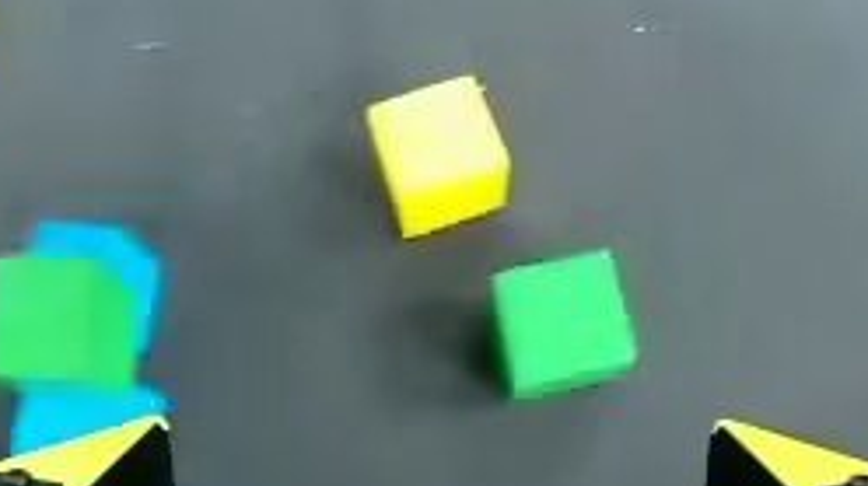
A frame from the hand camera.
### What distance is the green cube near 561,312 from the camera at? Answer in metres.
0.177

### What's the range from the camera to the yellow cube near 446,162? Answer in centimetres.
19.6

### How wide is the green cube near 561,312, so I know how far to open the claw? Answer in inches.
1.3

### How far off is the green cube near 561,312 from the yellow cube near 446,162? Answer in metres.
0.050

